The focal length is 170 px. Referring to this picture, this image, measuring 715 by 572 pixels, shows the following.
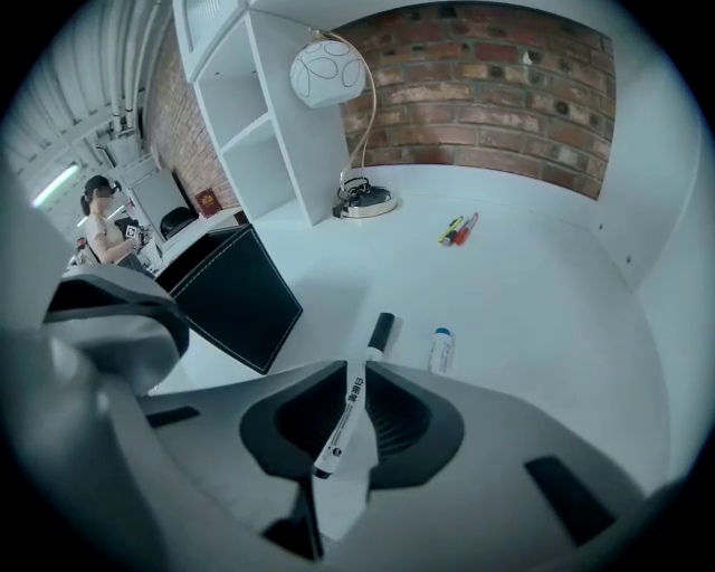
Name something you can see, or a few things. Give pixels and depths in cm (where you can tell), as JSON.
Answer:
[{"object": "black-capped marker", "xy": [355, 391]}, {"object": "blue-capped marker", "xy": [441, 350], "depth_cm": 12.7}]

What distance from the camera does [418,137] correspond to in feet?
1.23

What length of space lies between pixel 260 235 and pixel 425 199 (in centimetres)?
44.0

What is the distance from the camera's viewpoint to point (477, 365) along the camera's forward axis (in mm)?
119

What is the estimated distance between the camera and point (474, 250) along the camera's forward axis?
22.4 centimetres

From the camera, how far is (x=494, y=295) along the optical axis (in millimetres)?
164

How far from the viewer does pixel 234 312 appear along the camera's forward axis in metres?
0.11

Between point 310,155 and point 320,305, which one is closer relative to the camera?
point 320,305

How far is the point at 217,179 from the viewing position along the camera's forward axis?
0.94m

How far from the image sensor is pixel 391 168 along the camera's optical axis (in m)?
0.41

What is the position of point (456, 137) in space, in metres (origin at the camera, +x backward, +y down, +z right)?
(-0.327, -0.370, 0.262)

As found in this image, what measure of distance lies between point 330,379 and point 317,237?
29.2 centimetres

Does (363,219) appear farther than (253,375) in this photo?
Yes

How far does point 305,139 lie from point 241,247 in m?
0.32

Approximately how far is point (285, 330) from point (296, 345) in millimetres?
21

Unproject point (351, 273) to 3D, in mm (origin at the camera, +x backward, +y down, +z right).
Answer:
(-235, -8, -8)

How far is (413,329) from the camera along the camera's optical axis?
0.16m

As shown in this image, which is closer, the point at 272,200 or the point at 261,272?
the point at 261,272
